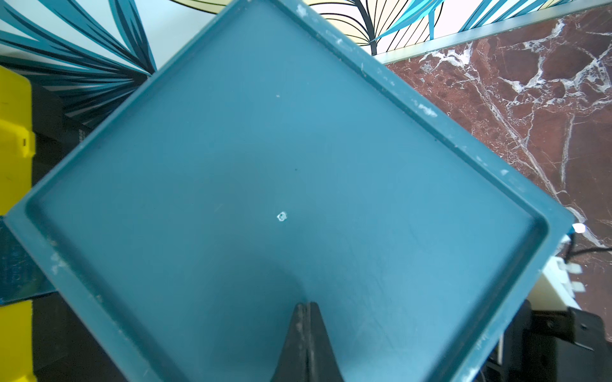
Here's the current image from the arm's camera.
<question>Checking: how far is the spot at pixel (296,268) from my camera right now?</question>
<answer>0.105 m</answer>
<question>Checking: how far is the spot at pixel (553,163) from my camera right now?</question>
<answer>0.336 m</answer>
<question>Checking: how far is the spot at pixel (481,96) from my camera right now?</question>
<answer>0.358 m</answer>
<question>Checking: how far is the spot at pixel (208,343) from my camera right now?</question>
<answer>0.097 m</answer>
<question>Checking: how far is the spot at pixel (503,309) from my camera right now?</question>
<answer>0.095 m</answer>
<question>Checking: how far is the spot at pixel (378,299) from my camera right now?</question>
<answer>0.101 m</answer>
<question>Depth estimate for the spot at pixel (467,110), please.</question>
<answer>0.354 m</answer>
